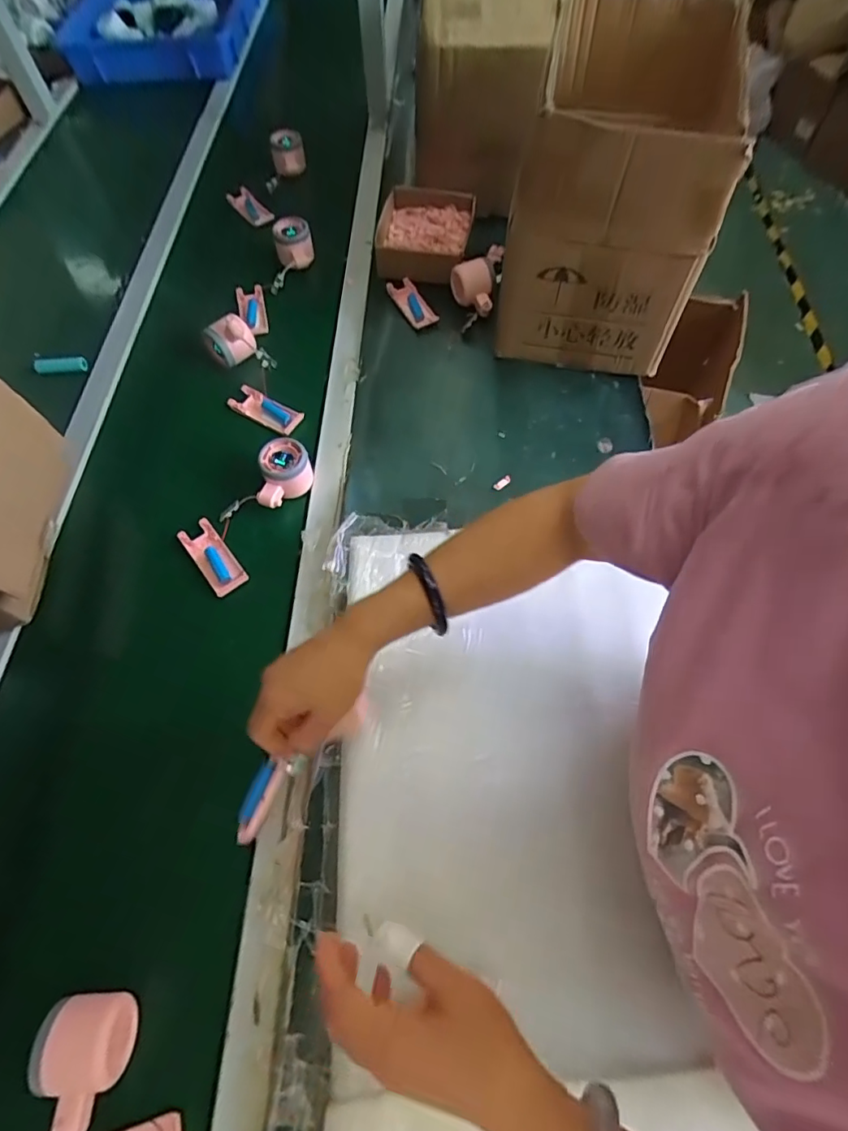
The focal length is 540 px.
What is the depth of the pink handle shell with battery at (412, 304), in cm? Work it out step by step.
Endpoints: (388, 281), (425, 328)
Actual size ~ 9.3 cm
Size in pixels = sqrt((425 - 388)**2 + (328 - 281)**2) = 60 px
Distance from the camera = focal length * actual size / size in pixels = 540 * 9.3 / 60 = 83.7 cm
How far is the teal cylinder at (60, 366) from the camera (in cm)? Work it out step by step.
Endpoints: (32, 366), (88, 365)
Actual size ~ 8.2 cm
Size in pixels = sqrt((88 - 32)**2 + (366 - 365)**2) = 56 px
Distance from the camera = focal length * actual size / size in pixels = 540 * 8.2 / 56 = 79.1 cm
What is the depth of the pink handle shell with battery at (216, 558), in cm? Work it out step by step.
Endpoints: (180, 531), (225, 596)
Actual size ~ 9.5 cm
Size in pixels = sqrt((225 - 180)**2 + (596 - 531)**2) = 79 px
Distance from the camera = focal length * actual size / size in pixels = 540 * 9.5 / 79 = 64.9 cm
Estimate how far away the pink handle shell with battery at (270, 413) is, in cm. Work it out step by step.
Endpoints: (228, 399), (294, 430)
Actual size ~ 9.9 cm
Size in pixels = sqrt((294 - 228)**2 + (430 - 399)**2) = 73 px
Distance from the camera = focal length * actual size / size in pixels = 540 * 9.9 / 73 = 73.2 cm
